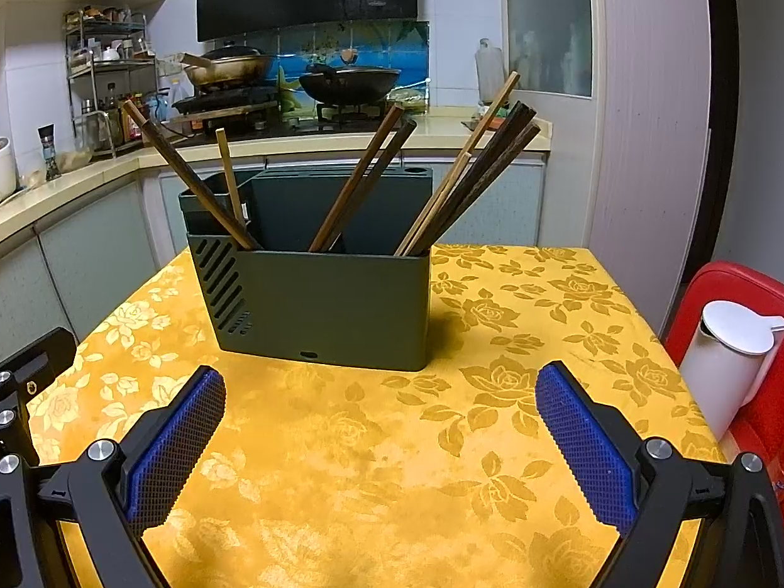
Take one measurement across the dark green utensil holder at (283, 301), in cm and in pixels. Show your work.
Actual span ≈ 17.5 cm
Opposite edges: (301, 361), (306, 169)
Span in pixels = sqrt((306 - 301)^2 + (361 - 169)^2) = 192 px
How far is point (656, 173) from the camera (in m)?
0.662
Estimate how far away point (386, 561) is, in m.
0.178
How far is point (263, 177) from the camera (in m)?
0.321
